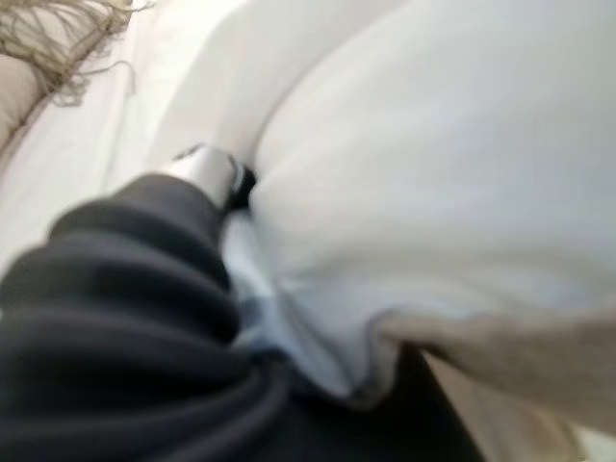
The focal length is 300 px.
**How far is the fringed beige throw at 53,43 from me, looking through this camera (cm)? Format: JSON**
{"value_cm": 80.6}

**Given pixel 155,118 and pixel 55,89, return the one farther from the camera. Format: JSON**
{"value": "pixel 55,89"}

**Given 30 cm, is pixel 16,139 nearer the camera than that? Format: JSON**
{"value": false}

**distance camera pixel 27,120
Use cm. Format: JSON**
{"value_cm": 69.3}

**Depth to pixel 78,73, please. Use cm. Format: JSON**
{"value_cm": 81.8}

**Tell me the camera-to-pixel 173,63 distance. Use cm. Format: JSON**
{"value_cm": 65.7}

